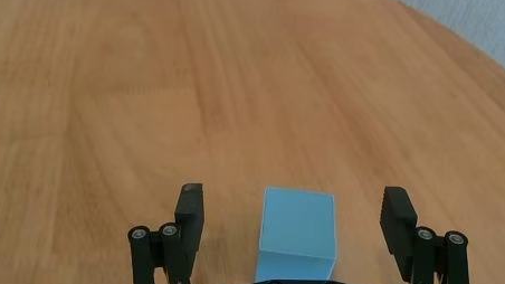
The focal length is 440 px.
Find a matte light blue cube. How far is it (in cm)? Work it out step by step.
Position in the image: (298, 242)
Opposite edges: (261, 233), (335, 241)
Span in pixels = √((335 − 261)² + (241 − 233)²) = 74 px
Physical span ≈ 3.0 cm
Distance = focal length × physical span / span in pixels = 440 × 3.0 / 74 = 17.8 cm
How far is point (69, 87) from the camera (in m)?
0.274
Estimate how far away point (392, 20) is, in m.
0.371
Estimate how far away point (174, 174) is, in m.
0.230
